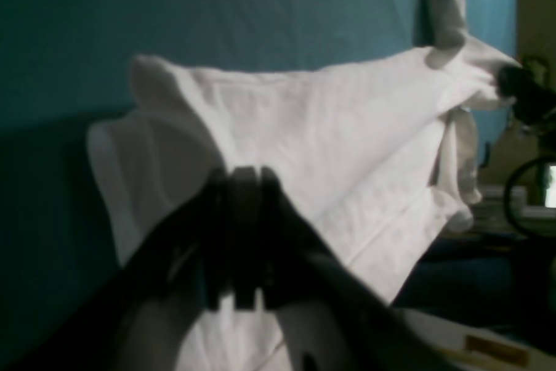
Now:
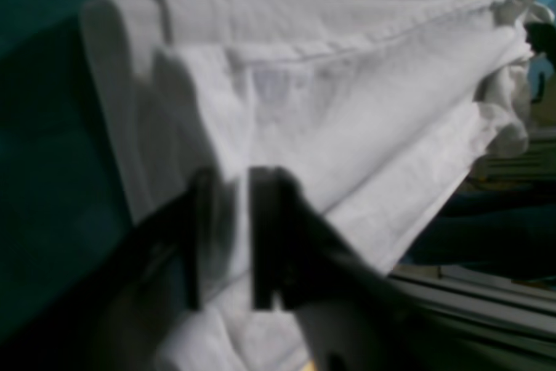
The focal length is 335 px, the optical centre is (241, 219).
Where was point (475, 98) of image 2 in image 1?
[429, 183]
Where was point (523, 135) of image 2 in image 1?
[468, 216]
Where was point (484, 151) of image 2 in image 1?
[436, 237]
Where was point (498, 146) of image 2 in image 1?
[449, 229]
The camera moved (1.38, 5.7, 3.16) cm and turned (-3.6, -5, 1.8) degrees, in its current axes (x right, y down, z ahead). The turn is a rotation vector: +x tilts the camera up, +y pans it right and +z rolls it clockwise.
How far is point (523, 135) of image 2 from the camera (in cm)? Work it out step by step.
In image 1: (468, 216)
Lens distortion: small
Corrected for the turn = (468, 216) rotated by (3.6, 5, -1.8) degrees = (514, 186)
Shift in y = 186 − 135 = 51 px
Pixels from centre = 186 − 219 = -33 px
Depth = (focal length × move down − pixels from centre × move ahead) / shift = (335 × 5.7 − (-33) × 3.16) / 51 = (1909.5 − (-104.28)) / 51 = 2013.78 / 51 = 39.5 cm
